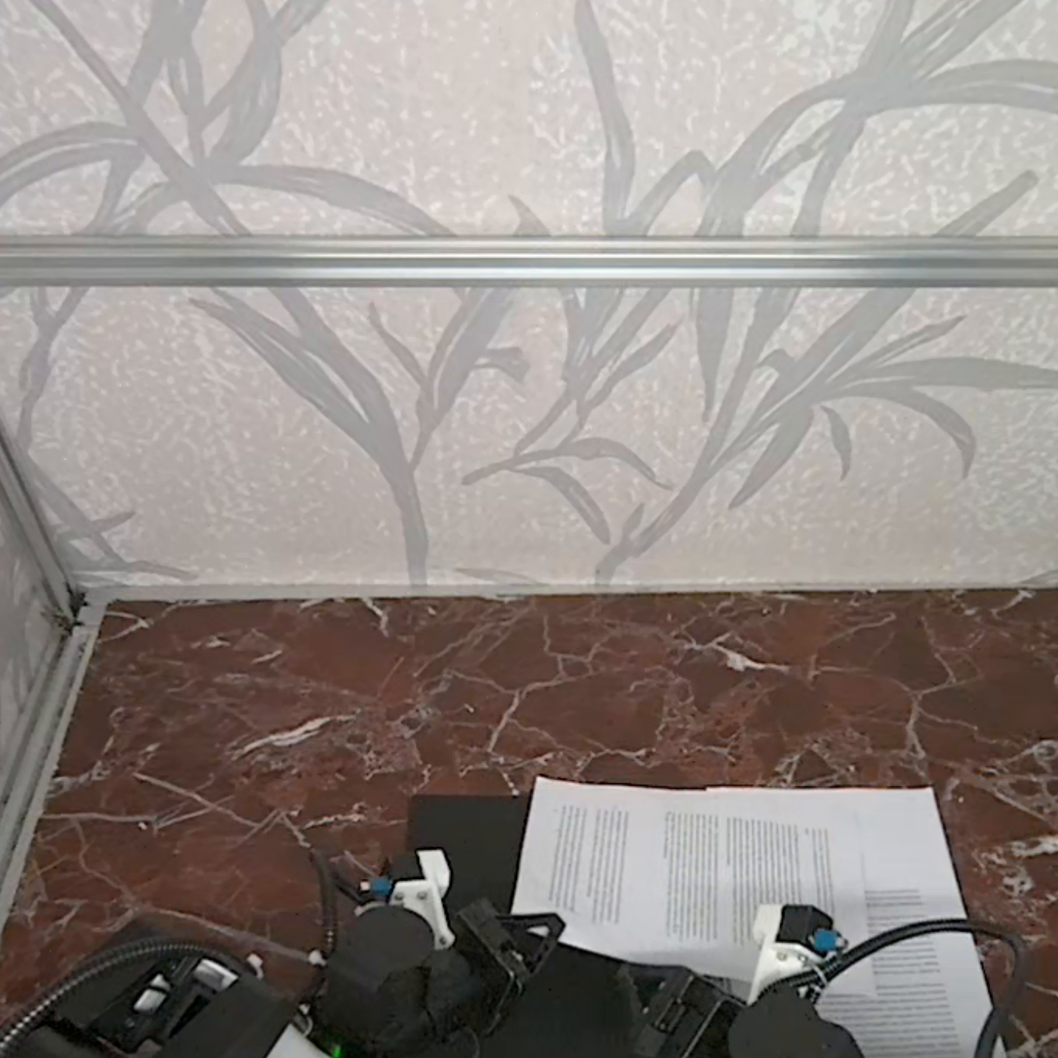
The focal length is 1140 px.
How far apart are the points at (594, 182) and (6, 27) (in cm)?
45.0
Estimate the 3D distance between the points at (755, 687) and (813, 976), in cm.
43.7
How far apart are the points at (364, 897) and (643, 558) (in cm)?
54.0
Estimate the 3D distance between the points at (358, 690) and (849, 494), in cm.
54.6
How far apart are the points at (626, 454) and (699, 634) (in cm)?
20.4
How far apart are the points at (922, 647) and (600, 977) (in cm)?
56.2
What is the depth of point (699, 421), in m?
1.12
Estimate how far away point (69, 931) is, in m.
0.99
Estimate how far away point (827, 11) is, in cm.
84.0
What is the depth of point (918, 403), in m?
1.11
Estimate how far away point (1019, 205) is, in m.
0.96
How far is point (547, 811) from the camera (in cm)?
105.3
